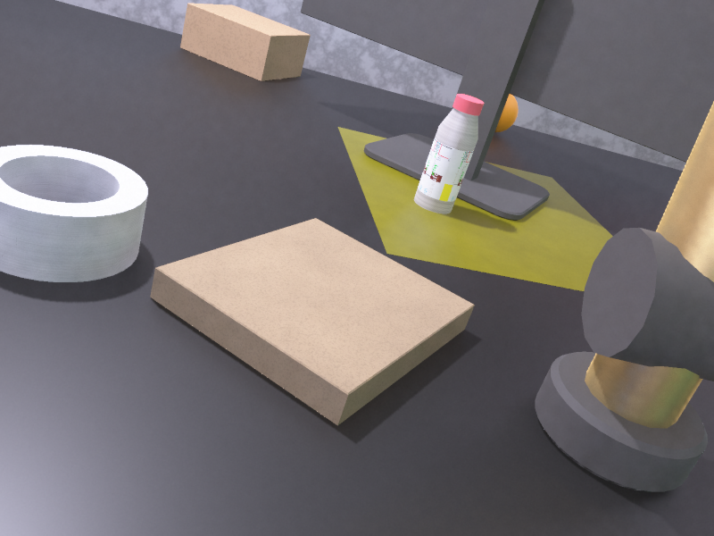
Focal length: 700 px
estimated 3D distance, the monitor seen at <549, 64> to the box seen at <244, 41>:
47.3 cm
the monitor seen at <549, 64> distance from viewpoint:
81.9 cm
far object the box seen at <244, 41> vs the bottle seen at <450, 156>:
The box
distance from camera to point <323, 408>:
40.5 cm
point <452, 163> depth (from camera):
74.2 cm
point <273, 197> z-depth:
67.6 cm
